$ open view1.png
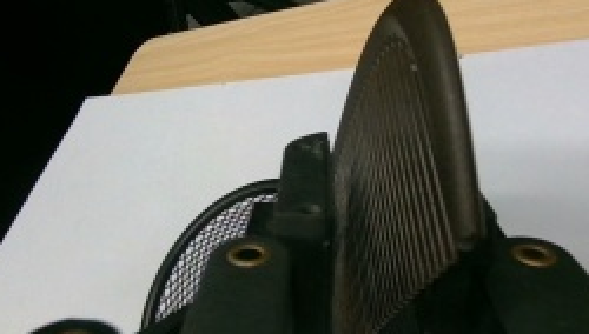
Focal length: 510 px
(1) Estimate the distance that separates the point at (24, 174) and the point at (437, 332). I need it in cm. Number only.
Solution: 131.4
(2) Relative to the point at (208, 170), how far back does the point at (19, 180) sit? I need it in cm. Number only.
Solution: 84.0
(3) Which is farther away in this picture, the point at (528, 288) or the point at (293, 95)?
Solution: point at (293, 95)
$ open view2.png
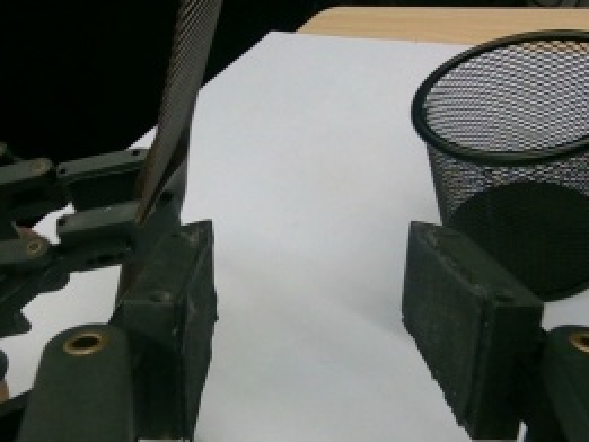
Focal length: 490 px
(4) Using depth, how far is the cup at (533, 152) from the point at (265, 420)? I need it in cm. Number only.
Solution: 17.7
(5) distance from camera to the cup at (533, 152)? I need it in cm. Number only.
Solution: 18.1
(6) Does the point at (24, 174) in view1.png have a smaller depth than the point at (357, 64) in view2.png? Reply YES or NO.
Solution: NO.
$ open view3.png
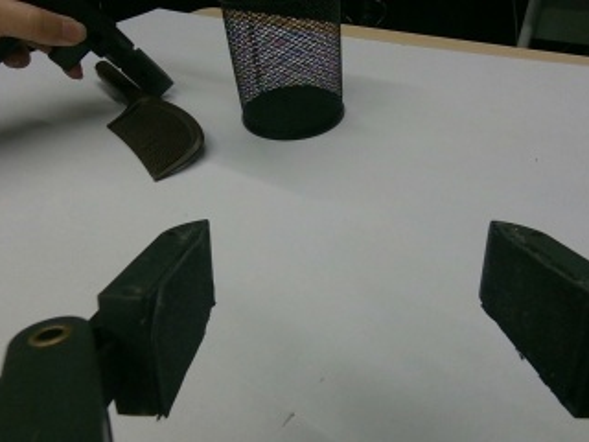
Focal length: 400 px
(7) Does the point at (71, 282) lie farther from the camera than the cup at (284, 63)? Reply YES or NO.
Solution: NO.
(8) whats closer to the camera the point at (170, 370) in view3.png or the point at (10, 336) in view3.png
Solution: point at (170, 370) in view3.png
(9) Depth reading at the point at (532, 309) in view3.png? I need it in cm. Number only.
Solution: 7.7
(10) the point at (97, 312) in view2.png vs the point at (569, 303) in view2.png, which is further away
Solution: point at (97, 312) in view2.png
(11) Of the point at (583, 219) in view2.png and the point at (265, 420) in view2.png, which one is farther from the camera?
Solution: point at (265, 420) in view2.png
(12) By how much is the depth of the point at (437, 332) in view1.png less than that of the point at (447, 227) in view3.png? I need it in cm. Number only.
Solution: 13.7
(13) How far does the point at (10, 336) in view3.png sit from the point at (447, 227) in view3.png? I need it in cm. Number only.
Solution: 22.7
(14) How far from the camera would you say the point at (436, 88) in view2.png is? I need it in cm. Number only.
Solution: 23.9
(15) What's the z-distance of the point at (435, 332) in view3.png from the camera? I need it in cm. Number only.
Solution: 17.3
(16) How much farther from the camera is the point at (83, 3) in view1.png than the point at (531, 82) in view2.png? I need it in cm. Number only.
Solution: 111.7
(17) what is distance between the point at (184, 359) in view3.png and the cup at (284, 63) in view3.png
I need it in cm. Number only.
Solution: 22.4
